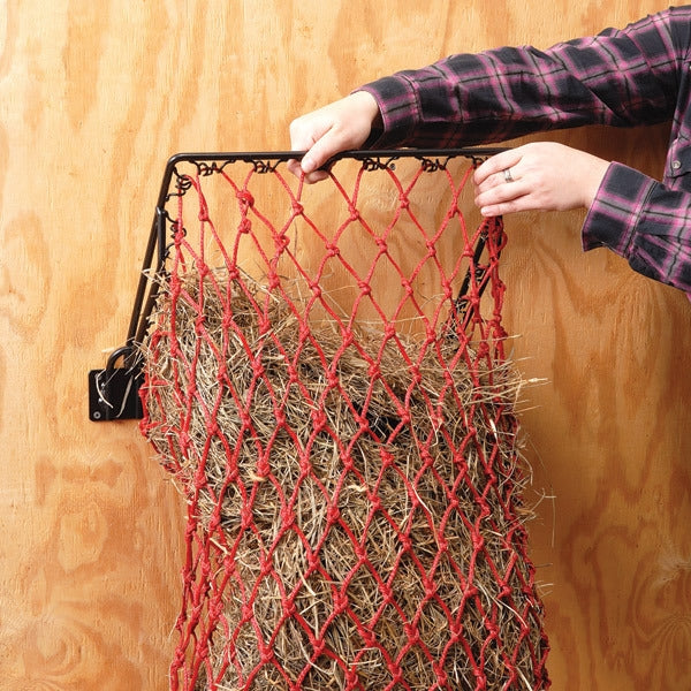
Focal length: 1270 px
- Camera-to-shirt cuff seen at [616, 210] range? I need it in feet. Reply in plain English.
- From the lens, the shirt cuff seen at [616, 210] is about 4.8 feet away.
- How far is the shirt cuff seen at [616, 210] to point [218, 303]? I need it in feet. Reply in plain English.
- The distance from the shirt cuff seen at [616, 210] to point [218, 303] is 1.5 feet.
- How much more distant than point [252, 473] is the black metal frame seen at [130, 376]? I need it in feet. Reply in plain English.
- Compared with point [252, 473], the black metal frame seen at [130, 376] is farther from the lens by 1.1 feet.
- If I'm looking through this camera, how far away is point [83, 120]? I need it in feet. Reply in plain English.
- The distance between the camera and point [83, 120] comes out to 5.5 feet.
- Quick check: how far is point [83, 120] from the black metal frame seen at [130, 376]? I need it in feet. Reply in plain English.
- Between point [83, 120] and the black metal frame seen at [130, 376], the distance is 1.1 feet.
